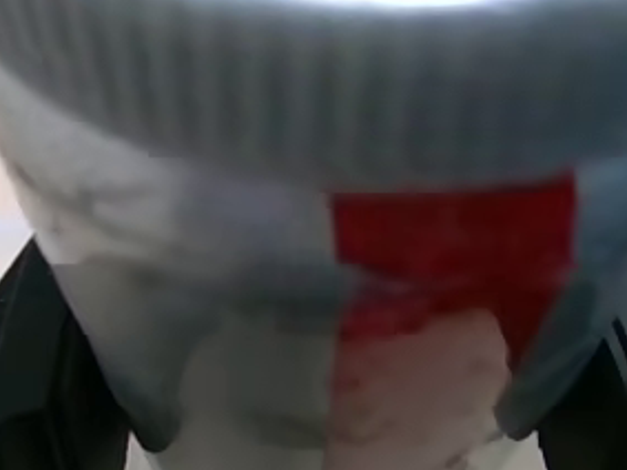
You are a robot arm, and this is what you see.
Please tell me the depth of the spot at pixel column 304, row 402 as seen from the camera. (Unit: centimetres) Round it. 7 centimetres, roughly.
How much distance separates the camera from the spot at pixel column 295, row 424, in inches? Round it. 3 inches, roughly.
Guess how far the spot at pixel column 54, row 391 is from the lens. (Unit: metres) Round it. 0.08 metres.
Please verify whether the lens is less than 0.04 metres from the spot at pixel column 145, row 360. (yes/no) no
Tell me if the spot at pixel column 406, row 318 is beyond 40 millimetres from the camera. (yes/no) yes
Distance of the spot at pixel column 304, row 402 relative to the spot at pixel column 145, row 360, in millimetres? Just about 15 millimetres.
